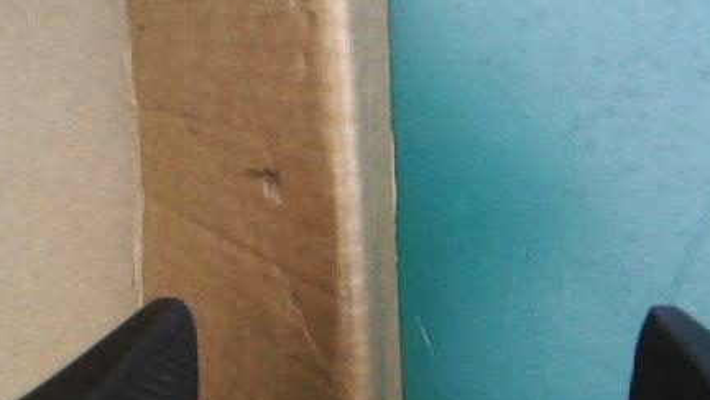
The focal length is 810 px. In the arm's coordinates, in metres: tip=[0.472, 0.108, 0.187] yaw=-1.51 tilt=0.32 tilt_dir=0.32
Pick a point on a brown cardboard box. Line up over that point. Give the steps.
Brown cardboard box: pixel (33, 221)
Spot straight below the gripper: (439, 243)
Offset right in the image ≈ -0.111 m
Offset up in the image ≈ 0.003 m
Image right, in the arm's axes = (cos(yaw), sin(yaw)) = (cos(-1.51), sin(-1.51)) = (0.061, -0.998)
Image up, in the arm's axes = (-sin(yaw), cos(yaw)) = (0.998, 0.061)
Move = offset right · image right + offset up · image up = -0.111 · (0.061, -0.998) + 0.003 · (0.998, 0.061) = (-0.004, 0.111) m
New position = tip + move = (0.472, 0.108) + (-0.004, 0.111) = (0.468, 0.219) m
Length of the move = √((-0.004)² + 0.111²) = 0.111 m
Lined up to begin with (within 0.02 m)? 0.111 ≥ 0.02, so no
